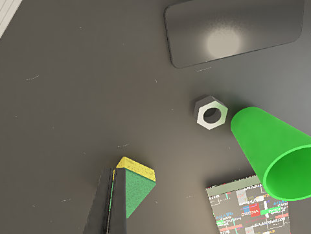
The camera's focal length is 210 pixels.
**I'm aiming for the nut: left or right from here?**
right

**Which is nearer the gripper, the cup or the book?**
cup

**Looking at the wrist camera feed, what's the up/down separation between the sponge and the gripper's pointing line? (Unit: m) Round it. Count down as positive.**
0.17

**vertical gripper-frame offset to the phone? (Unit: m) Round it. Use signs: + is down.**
-0.05

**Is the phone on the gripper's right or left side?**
right

